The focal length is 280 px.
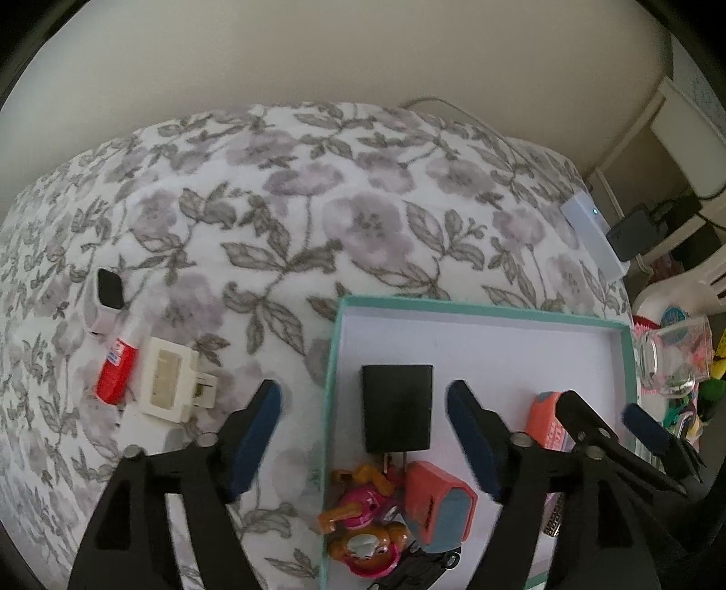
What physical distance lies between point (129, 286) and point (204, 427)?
0.140 meters

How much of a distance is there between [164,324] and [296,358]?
0.112 metres

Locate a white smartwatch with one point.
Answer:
(106, 299)

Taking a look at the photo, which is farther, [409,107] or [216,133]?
[409,107]

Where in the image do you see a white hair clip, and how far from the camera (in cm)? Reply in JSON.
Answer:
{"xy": [174, 384], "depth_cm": 14.7}

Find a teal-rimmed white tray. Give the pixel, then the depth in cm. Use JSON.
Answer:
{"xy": [481, 309], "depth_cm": 17.9}

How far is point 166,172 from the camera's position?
228 mm

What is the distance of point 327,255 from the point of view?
8.24 inches

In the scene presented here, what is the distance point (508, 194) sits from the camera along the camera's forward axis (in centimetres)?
25.7

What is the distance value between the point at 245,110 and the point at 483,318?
0.367m

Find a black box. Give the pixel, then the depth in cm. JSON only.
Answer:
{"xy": [397, 410], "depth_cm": 14.8}

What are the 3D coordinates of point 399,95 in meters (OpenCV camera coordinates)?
(0.052, -0.298, 0.298)

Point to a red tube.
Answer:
[115, 369]

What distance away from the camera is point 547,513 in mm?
151

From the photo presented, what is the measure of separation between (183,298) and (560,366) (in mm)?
315

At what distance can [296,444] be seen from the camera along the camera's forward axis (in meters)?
0.164

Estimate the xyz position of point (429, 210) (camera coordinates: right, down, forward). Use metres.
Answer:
(0.060, -0.089, 0.229)

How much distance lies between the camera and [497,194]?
0.834 ft

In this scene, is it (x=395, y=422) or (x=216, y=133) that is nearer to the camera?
(x=395, y=422)

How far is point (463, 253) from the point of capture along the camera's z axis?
224 mm

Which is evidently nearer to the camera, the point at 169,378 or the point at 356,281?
the point at 169,378

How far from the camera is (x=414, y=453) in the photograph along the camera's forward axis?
6.55 inches
